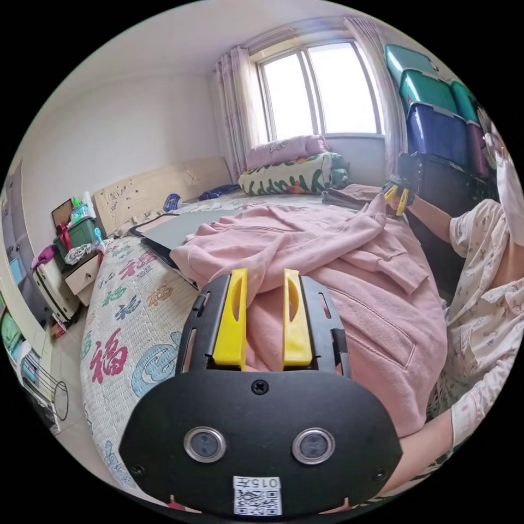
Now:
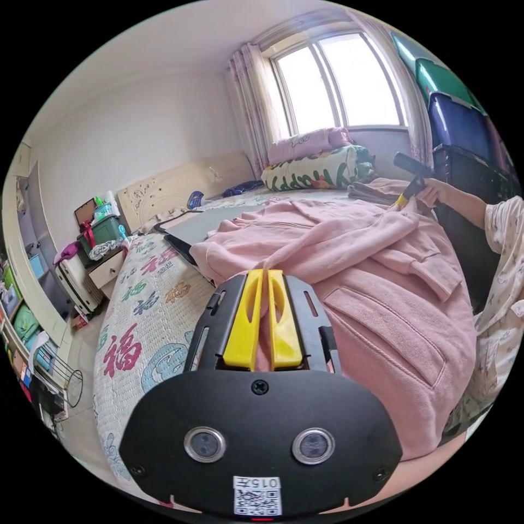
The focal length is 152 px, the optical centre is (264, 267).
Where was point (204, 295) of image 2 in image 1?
[187, 296]
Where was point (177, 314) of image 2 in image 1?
[161, 316]
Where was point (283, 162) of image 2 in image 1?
[260, 167]
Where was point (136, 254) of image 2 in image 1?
[112, 258]
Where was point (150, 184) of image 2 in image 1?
[127, 185]
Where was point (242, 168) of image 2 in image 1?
[220, 172]
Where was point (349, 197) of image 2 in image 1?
[322, 203]
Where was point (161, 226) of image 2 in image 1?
[137, 229]
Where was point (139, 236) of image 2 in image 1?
[115, 239]
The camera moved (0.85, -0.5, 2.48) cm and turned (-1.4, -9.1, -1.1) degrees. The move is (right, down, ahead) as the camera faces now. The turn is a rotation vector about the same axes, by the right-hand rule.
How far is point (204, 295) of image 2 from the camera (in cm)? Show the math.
In image 1: (187, 296)
Lens distortion: too large to triangulate
Depth by eye ≈ 32.9 cm
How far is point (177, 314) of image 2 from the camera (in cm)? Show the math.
In image 1: (161, 316)
Lens distortion: too large to triangulate
Depth by eye ≈ 29.6 cm
